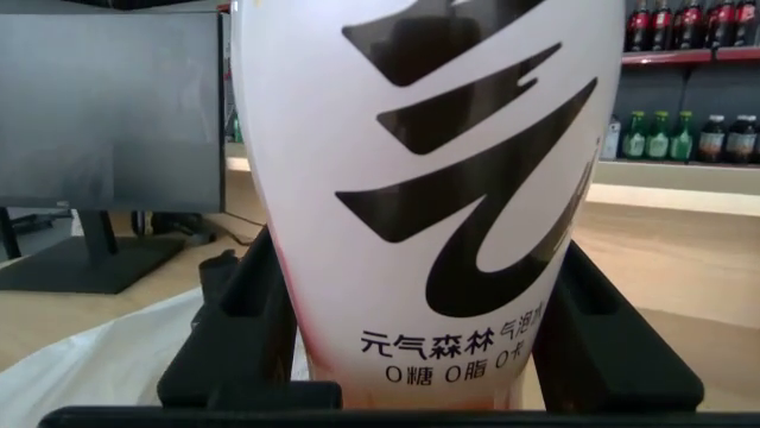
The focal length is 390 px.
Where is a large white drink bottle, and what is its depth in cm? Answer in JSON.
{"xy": [425, 105], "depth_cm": 5.2}
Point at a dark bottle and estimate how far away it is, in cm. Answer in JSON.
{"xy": [637, 29], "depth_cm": 154.4}
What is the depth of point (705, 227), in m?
0.433
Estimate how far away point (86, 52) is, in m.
0.550
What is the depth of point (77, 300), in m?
0.525
